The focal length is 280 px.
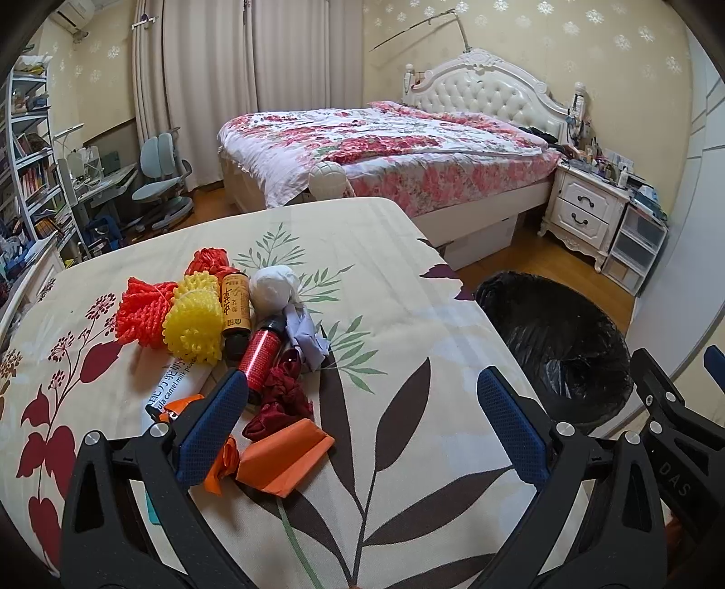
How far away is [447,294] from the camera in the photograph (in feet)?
0.89

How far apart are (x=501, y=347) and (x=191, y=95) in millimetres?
3026

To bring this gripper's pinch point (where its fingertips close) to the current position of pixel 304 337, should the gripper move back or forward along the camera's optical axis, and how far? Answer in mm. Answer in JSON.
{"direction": "forward", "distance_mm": 47}

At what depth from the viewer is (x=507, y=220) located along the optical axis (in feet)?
4.55

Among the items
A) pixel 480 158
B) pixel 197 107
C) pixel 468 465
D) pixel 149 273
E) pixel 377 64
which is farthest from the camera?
pixel 377 64

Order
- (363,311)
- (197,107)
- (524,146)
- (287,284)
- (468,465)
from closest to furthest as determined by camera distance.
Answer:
(468,465) → (287,284) → (363,311) → (524,146) → (197,107)

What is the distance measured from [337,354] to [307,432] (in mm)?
75

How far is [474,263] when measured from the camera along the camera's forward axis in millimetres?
1410

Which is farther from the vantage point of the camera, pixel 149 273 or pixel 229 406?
pixel 149 273

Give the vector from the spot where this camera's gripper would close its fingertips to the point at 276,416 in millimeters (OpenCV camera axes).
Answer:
(-52, 40, 21)

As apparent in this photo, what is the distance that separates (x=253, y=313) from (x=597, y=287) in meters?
1.85

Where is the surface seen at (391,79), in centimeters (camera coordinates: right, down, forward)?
(33.5, -253.9, 260.2)

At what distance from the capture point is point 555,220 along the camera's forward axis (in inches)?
60.20

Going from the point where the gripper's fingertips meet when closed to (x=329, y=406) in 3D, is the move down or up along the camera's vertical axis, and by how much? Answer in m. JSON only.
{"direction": "down", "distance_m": 0.043}

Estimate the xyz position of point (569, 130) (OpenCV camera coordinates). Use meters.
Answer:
(1.517, -1.196, 1.370)

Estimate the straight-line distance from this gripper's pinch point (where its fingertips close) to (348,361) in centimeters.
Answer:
8.1

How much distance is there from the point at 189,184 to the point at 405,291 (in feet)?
9.68

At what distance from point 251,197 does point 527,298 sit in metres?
1.52

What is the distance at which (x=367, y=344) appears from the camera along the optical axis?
221 millimetres

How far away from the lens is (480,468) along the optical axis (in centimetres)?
14.2

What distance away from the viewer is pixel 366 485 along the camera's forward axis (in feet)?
0.45

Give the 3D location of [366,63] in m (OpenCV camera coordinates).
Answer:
(0.035, -2.799, 2.563)

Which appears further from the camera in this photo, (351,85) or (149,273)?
(351,85)

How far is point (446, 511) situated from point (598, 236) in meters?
1.93

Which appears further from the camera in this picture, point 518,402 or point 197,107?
point 197,107

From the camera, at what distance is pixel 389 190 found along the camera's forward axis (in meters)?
0.78

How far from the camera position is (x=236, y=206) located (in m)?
2.03
